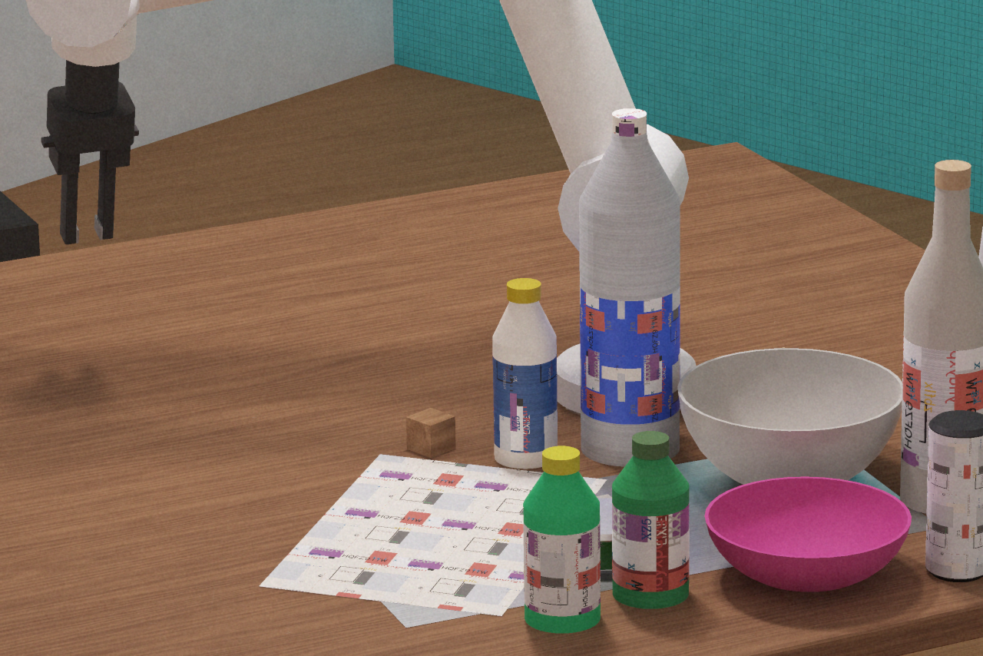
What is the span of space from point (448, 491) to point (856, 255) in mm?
720

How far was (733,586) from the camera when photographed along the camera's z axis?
3.355 meters

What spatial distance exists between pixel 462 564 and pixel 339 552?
0.107 m

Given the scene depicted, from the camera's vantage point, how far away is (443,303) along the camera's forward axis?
3.996 m

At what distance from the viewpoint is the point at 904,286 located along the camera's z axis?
13.187 feet

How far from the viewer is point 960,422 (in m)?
3.327

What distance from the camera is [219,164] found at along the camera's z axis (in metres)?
7.122

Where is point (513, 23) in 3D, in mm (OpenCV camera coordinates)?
(19, -270, 3627)

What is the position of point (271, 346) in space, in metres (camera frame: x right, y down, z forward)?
(-0.209, 0.017, 3.892)

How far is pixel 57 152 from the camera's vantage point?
3734 mm

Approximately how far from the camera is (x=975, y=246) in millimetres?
6663

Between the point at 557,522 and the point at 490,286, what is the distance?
2.694ft

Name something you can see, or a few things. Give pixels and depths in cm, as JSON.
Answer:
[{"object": "bowl", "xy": [790, 398], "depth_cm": 363.5}]

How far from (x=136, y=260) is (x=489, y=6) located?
3396 millimetres

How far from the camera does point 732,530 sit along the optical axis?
11.158ft

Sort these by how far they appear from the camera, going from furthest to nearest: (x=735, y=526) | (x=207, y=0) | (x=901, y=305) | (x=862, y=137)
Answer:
(x=862, y=137) > (x=901, y=305) > (x=207, y=0) > (x=735, y=526)

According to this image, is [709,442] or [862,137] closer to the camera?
[709,442]

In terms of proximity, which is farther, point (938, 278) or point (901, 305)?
point (901, 305)
